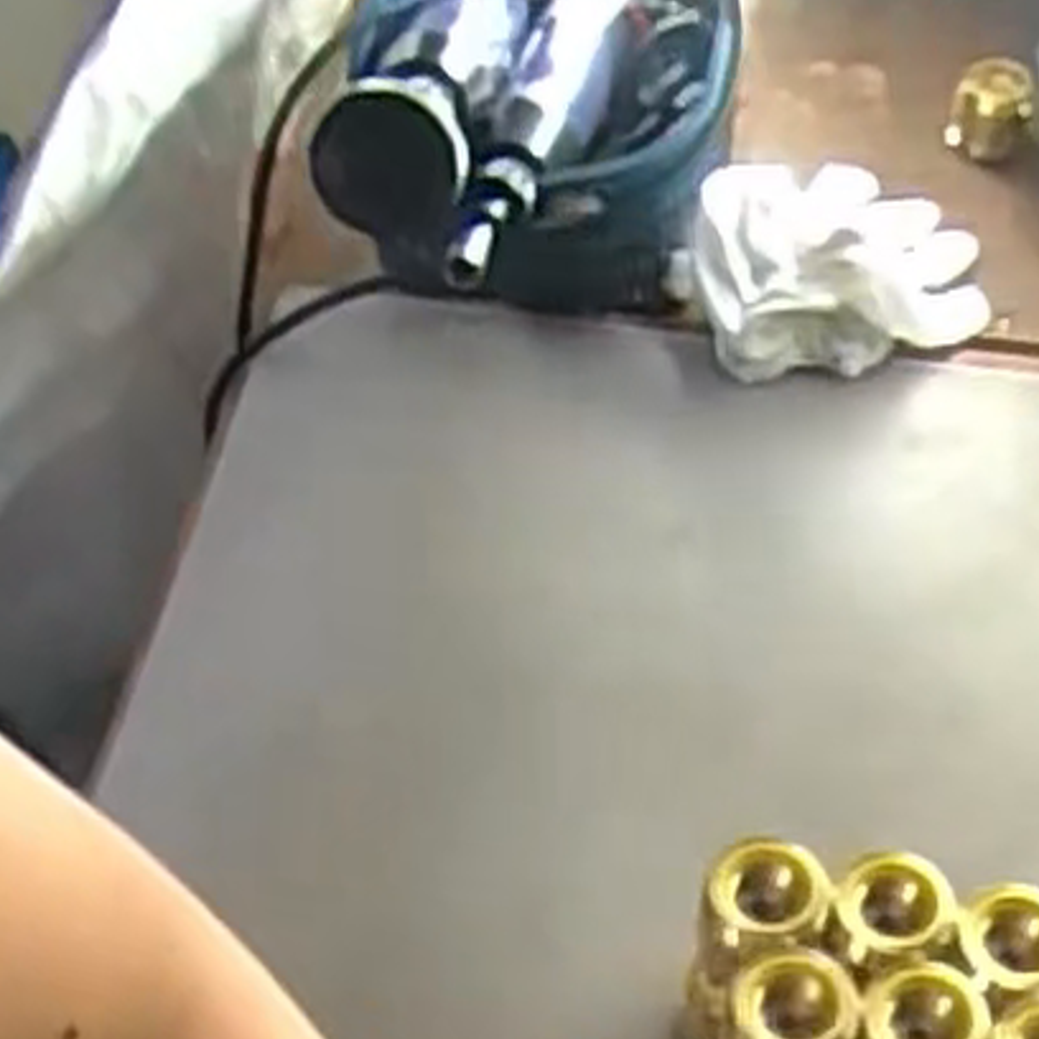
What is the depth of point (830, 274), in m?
0.68
